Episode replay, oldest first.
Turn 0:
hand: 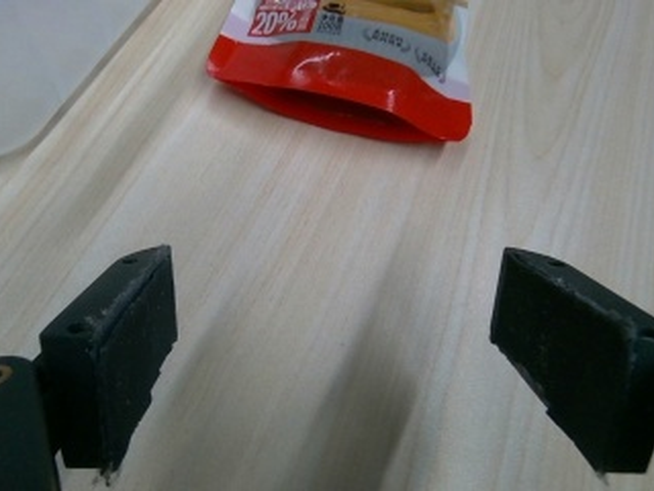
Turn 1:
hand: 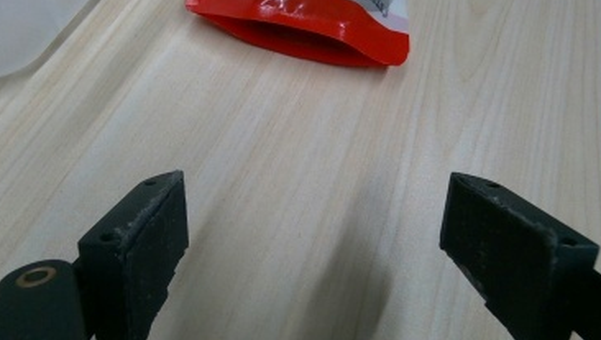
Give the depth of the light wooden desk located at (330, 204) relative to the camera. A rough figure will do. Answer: 0.13 m
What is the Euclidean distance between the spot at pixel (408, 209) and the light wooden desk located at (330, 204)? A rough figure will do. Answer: 0.03 m
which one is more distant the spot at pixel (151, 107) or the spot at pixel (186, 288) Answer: the spot at pixel (151, 107)
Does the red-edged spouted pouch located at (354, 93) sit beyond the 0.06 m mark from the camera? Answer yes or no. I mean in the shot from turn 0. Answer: yes
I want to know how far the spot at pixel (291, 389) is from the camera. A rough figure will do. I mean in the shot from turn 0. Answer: 0.12 m
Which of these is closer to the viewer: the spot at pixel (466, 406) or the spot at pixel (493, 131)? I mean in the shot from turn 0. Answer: the spot at pixel (466, 406)
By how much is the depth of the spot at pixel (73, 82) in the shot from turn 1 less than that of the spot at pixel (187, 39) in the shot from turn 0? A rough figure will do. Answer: 0.04 m
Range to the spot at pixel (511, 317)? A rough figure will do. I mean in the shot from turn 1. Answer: 0.08 m
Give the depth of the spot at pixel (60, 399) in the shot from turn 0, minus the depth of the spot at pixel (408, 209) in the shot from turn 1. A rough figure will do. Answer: -0.07 m
